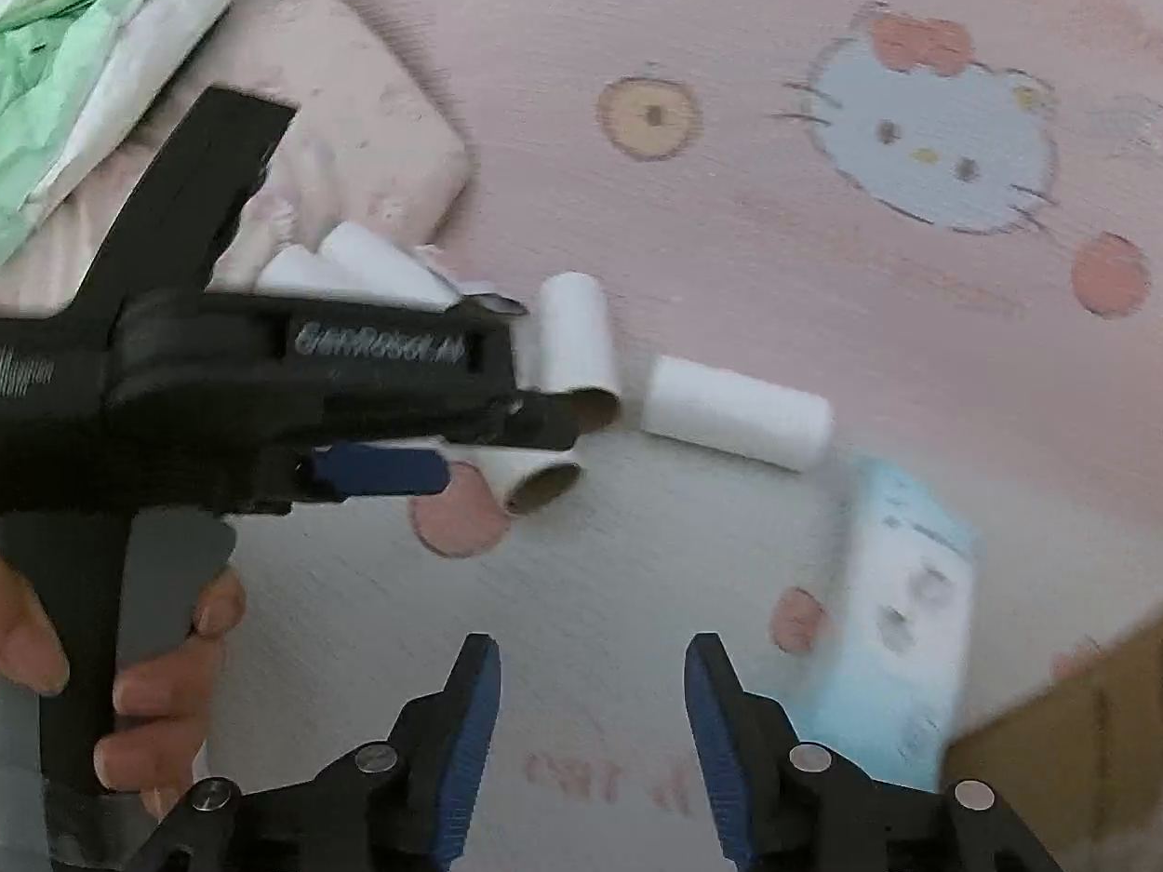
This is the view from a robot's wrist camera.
The real width of the white paper tube at pixel (x=722, y=410) is roughly 4.3 cm.
From where the picture was taken, the white paper tube at pixel (x=722, y=410) is about 29.6 cm away.
